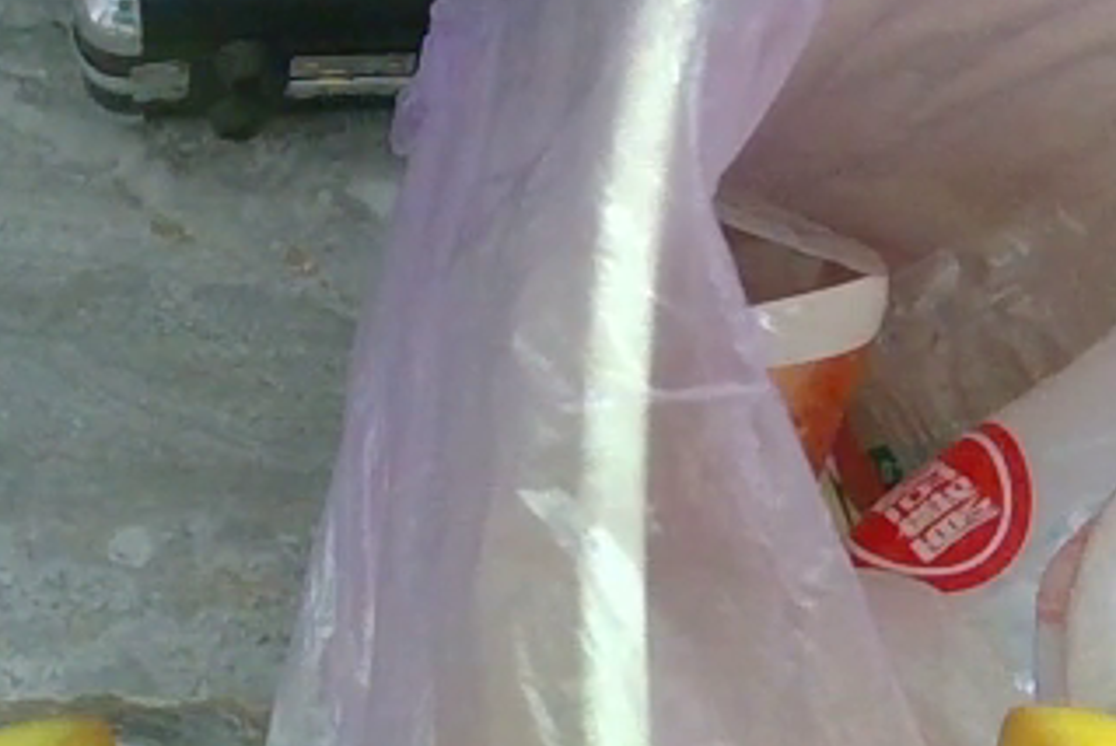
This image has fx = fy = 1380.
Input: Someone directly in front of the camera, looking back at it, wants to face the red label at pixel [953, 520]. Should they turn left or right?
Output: left
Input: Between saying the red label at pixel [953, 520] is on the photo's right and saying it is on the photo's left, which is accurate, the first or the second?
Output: the first
